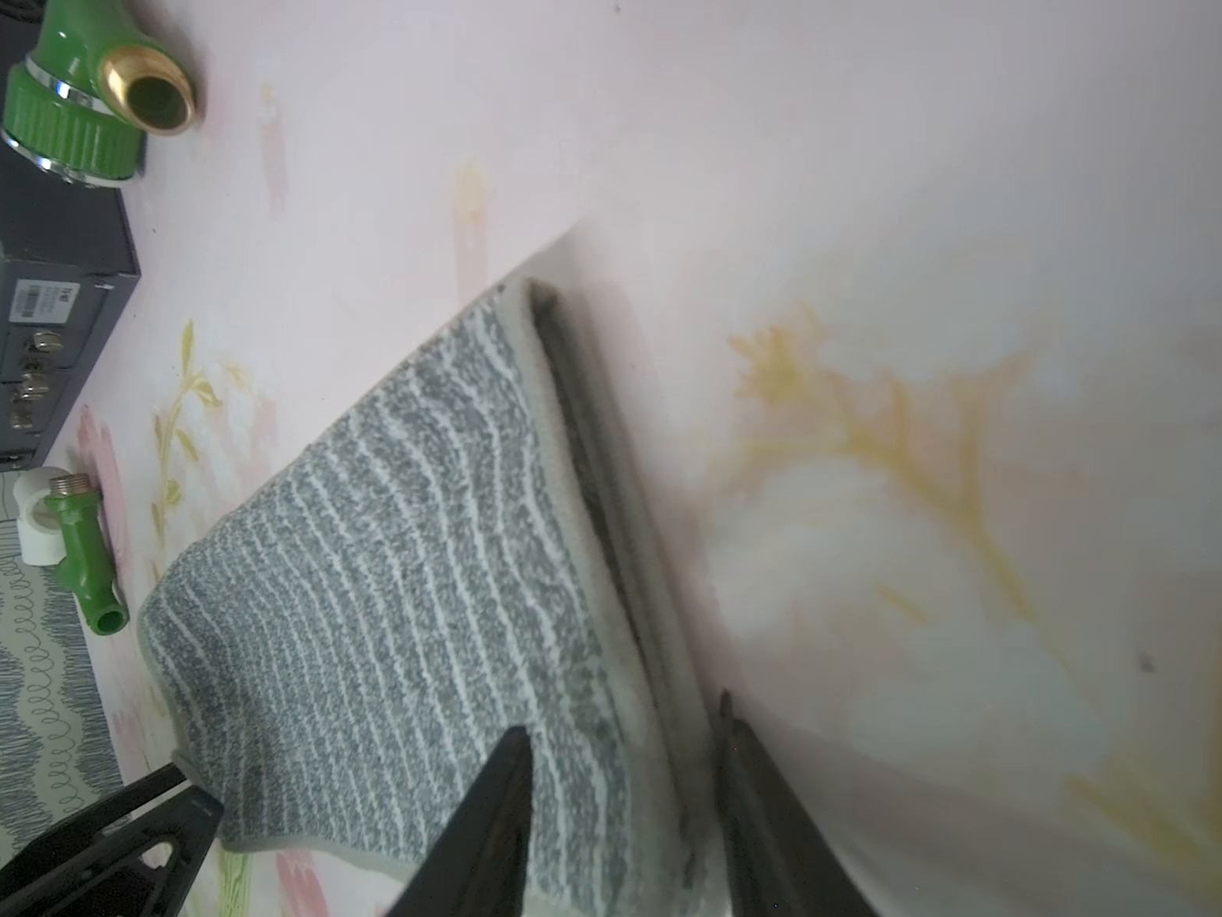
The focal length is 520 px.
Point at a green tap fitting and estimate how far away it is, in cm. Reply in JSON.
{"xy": [87, 572], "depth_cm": 37.0}
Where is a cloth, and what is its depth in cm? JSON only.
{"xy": [424, 597], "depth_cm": 13.2}
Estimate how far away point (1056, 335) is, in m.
0.07
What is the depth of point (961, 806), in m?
0.08
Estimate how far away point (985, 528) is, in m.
0.07
